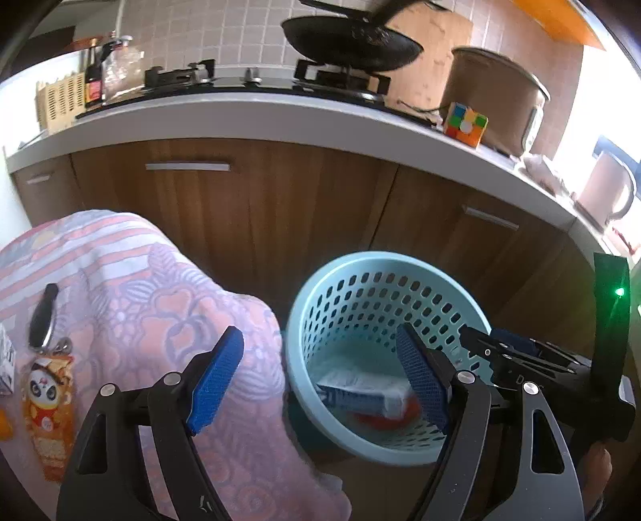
the spot at pixel <302, 184> distance to camera ... 33.3 cm
the spot at pixel <276, 401> depth from viewpoint ... 15.5 cm
direct distance the spot at pixel <124, 326>–the spot at pixel <302, 184> ... 28.0 cm
the spot at pixel <186, 307> range from camera ... 17.5 cm
